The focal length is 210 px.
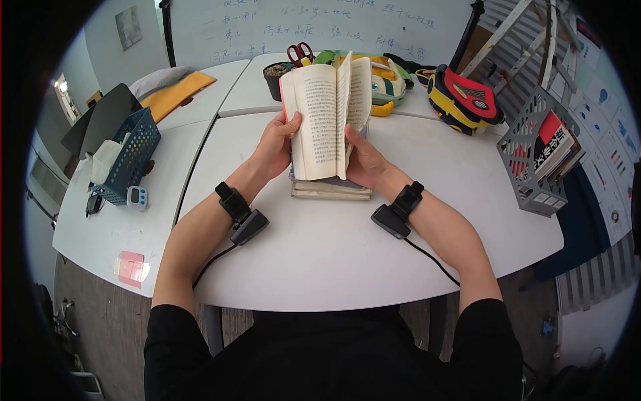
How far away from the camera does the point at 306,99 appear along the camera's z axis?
30.8 cm

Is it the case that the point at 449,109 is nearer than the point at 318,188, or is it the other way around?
the point at 318,188

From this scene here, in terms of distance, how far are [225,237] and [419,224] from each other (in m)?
0.33

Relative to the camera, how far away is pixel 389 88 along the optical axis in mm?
546

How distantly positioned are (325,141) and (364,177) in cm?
9.5

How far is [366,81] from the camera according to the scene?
276mm

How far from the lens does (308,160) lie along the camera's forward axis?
327 millimetres

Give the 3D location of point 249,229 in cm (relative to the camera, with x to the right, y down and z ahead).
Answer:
(-14.2, 3.2, 31.7)

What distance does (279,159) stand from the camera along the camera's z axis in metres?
0.34

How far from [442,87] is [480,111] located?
0.443 feet

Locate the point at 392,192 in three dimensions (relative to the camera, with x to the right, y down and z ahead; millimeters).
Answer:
(99, -29, 345)

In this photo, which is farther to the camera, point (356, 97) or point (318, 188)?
point (318, 188)

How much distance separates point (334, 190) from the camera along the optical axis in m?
0.38

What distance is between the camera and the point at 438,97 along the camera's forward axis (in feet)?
1.67

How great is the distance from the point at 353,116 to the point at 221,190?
0.25 m

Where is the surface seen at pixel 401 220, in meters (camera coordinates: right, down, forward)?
(0.116, 0.018, 0.343)

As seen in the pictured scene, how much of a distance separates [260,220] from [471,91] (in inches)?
30.29

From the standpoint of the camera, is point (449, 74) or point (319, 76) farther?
point (449, 74)

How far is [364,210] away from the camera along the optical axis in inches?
15.02

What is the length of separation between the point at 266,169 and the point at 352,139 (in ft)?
0.49

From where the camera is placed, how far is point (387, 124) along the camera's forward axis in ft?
1.67
